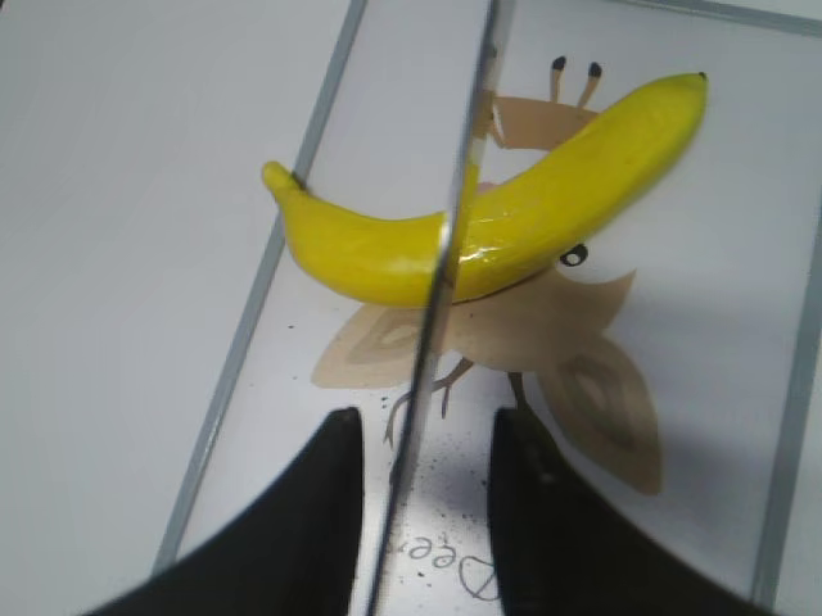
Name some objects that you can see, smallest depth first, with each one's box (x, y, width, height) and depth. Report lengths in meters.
yellow banana: [263, 73, 445, 235], 0.225 m
grey rod: [751, 218, 71, 392], 0.229 m
white giraffe placemat: [200, 0, 622, 613], 0.242 m
grey rod: [153, 0, 214, 575], 0.255 m

